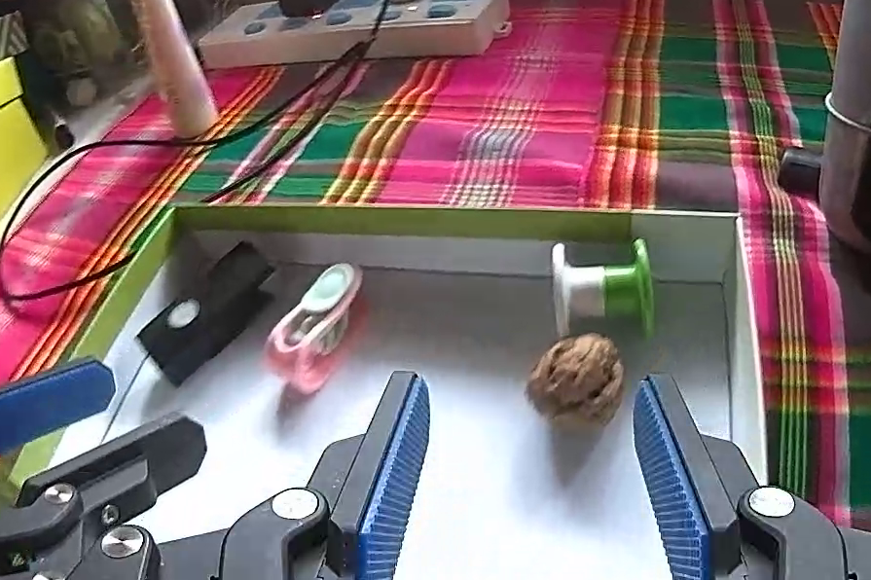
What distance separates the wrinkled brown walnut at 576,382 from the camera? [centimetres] 16.8 centimetres
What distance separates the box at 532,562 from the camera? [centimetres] 15.4 centimetres
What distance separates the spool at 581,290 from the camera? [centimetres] 19.1 centimetres
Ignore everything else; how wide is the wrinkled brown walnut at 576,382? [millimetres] 27 millimetres
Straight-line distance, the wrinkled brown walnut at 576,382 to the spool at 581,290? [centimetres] 3.4 centimetres
